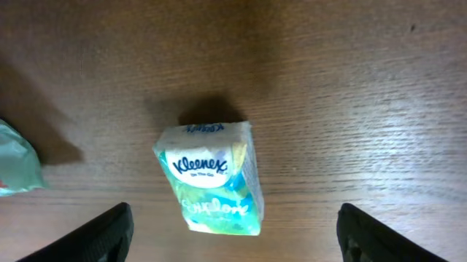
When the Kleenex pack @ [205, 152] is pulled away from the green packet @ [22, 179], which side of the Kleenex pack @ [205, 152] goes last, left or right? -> left
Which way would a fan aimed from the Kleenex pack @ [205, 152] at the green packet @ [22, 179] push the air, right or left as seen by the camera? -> left
